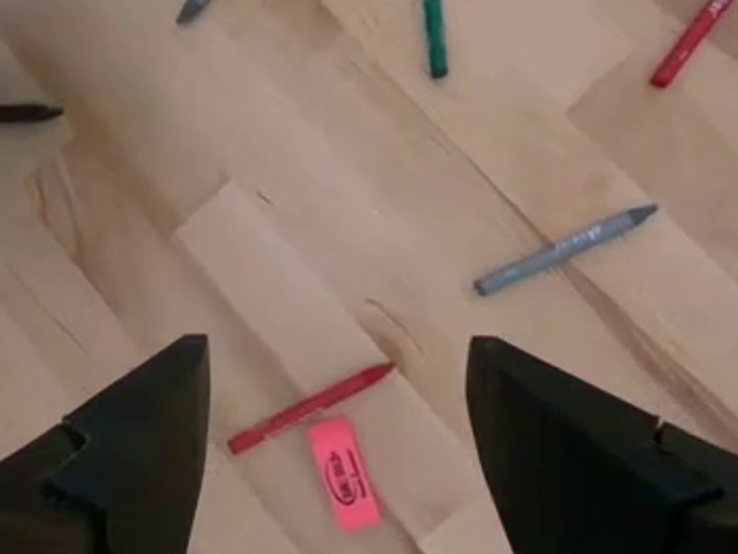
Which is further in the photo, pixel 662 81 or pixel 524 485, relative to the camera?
pixel 662 81

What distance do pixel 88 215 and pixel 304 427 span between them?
0.516 ft

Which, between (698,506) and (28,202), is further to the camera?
(28,202)

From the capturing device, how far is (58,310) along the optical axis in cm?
34.4

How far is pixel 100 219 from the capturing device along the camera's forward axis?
34.6 cm

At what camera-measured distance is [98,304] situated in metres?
0.343

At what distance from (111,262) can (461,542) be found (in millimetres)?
217

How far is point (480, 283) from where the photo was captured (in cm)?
32.8

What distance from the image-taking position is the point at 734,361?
324 millimetres

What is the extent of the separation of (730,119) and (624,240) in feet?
0.239

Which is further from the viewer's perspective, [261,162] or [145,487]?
[261,162]

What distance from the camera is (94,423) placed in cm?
7.1

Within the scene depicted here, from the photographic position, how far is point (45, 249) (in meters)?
0.347

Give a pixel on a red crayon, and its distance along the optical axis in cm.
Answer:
[308, 408], 32.9 cm

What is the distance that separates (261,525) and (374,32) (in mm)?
248

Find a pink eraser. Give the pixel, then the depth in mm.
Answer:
(344,476), 325 mm

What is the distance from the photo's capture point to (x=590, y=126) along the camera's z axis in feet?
1.097

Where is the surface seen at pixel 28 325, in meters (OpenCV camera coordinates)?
(-0.180, 0.026, 0.345)

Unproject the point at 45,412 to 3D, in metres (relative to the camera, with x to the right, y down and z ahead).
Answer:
(-0.168, 0.071, 0.341)
